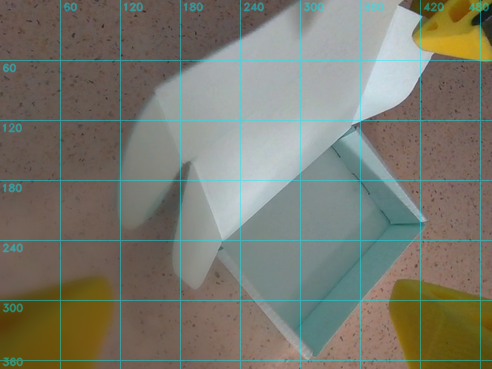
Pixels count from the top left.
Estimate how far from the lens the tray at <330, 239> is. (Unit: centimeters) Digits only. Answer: 26.9
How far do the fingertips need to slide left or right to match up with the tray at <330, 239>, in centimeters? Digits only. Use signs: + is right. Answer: 7.2
